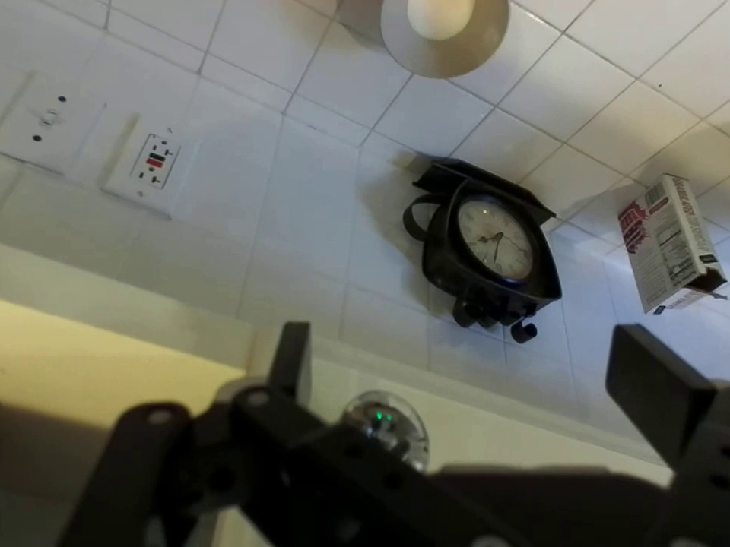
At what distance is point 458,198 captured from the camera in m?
0.710

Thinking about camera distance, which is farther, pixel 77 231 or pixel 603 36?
pixel 603 36

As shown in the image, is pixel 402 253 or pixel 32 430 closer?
pixel 32 430

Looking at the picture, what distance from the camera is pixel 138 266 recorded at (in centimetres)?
50.4

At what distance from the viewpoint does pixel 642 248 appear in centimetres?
75.4

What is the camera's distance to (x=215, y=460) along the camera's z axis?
4.36 inches

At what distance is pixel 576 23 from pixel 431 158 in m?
0.235

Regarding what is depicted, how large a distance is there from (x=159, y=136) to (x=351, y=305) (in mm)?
272

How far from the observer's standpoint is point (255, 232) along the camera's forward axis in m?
0.589

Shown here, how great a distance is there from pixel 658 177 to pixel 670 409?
0.721 metres

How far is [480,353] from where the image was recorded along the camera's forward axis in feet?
2.170

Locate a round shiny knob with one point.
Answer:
(396, 426)

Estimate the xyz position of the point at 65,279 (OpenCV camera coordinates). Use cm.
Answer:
(-9.9, 0.2, 18.2)

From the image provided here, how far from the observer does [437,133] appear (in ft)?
2.365

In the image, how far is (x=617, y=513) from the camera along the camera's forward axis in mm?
86

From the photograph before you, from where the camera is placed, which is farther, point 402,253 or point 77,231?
point 402,253

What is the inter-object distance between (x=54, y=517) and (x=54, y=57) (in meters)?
0.482

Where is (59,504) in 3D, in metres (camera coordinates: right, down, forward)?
(-0.172, 0.131, 0.312)
